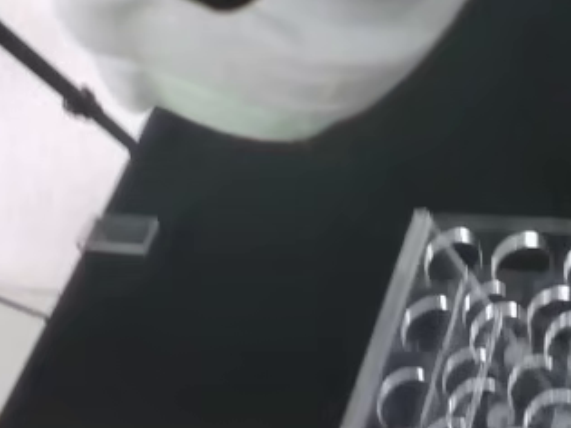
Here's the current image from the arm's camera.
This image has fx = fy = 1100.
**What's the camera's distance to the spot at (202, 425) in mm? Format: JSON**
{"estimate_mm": 464}

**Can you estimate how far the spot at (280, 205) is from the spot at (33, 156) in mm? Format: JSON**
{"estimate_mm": 1496}

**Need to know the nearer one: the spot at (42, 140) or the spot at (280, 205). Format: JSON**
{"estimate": "spot at (280, 205)"}

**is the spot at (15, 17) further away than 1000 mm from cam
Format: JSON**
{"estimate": true}

